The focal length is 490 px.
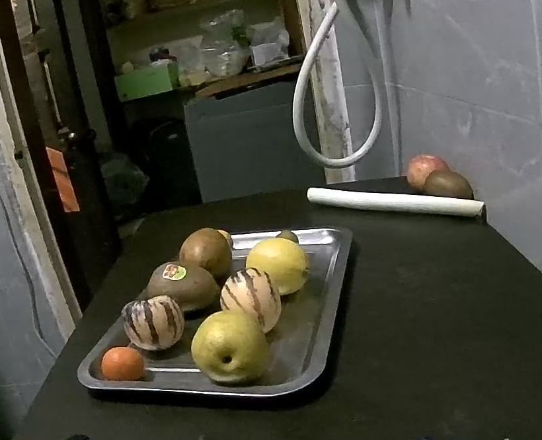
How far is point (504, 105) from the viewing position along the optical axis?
49.6 cm

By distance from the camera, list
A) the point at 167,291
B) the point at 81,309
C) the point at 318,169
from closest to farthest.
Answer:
the point at 167,291 < the point at 81,309 < the point at 318,169

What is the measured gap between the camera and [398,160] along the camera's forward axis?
40.34 inches

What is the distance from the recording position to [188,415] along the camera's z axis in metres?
0.329

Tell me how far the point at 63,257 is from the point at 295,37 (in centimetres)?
143.0

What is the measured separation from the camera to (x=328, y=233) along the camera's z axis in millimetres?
583

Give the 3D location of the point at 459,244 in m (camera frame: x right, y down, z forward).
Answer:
(0.213, 0.021, 0.536)

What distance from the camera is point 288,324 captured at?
42.7 cm

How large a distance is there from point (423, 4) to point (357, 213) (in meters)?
0.343

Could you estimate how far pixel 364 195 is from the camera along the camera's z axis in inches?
26.40

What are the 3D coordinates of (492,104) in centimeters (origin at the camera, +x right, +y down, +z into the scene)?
(25.2, -14.4, 52.7)

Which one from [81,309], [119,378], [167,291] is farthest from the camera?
[81,309]

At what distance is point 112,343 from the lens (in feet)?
1.380

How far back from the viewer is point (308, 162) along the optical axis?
147.0 cm

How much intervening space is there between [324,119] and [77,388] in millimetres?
822

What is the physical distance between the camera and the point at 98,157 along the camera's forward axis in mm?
1951

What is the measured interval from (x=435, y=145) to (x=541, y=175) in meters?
0.340

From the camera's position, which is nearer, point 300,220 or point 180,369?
point 180,369

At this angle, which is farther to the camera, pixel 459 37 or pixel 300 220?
pixel 300 220

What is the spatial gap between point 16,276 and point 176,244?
2.300 ft

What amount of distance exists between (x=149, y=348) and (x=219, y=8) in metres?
2.089

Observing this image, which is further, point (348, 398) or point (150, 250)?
point (150, 250)

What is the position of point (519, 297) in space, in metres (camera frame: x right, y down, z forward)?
(0.227, 0.062, 0.410)
